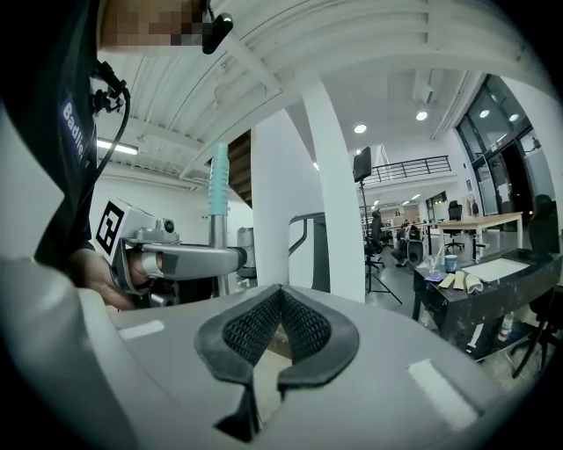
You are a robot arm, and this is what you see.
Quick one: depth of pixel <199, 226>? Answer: 3.40 m
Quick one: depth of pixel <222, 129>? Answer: 1.59 m
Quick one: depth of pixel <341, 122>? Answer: 4.32 m
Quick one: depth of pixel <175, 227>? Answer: 2.85 m
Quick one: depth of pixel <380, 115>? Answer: 3.74 m
